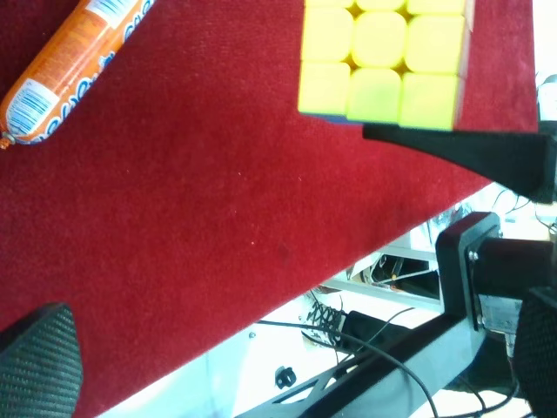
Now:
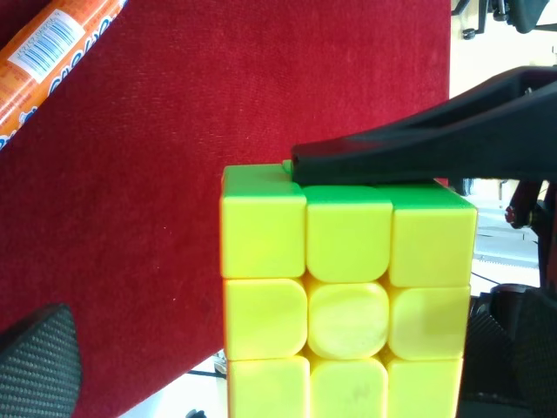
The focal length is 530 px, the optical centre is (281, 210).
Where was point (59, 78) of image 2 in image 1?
[132, 25]
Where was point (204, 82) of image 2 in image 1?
[270, 30]
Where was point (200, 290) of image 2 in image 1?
[277, 235]
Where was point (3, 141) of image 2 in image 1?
[87, 83]
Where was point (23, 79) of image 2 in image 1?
[100, 25]
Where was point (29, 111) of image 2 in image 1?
[107, 56]
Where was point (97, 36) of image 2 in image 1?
out of view
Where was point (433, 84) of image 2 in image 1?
[515, 28]
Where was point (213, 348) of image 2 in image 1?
[294, 293]
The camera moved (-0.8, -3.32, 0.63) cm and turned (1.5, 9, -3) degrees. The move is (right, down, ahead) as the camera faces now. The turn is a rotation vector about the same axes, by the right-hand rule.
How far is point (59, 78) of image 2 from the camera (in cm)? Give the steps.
Same point in image 1: (132, 25)
Lens distortion: small
Corrected for the turn = (132, 25) rotated by (-1.5, -9, 3) degrees = (49, 20)
Disparity in y = 20 − 78 = -58 px
Pixels from centre = 20 − 210 = -190 px
Depth = (focal length × move down − pixels from centre × move ahead) / disparity = (530 × (-3.32) − (-190) × 0.63) / (-58) = (-1759.6 − (-119.7)) / (-58) = -1639.9 / (-58) = 28.3 cm
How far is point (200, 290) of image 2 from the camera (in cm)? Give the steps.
Same point in image 1: (277, 235)
Lens distortion: small
Corrected for the turn = (277, 235) rotated by (-1.5, -9, 3) degrees = (191, 247)
Disparity in y = 247 − 290 = -43 px
Pixels from centre = 247 − 210 = 37 px
Depth = (focal length × move down − pixels from centre × move ahead) / disparity = (530 × (-3.32) − 37 × 0.63) / (-43) = (-1759.6 − 23.31) / (-43) = -1782.91 / (-43) = 41.5 cm
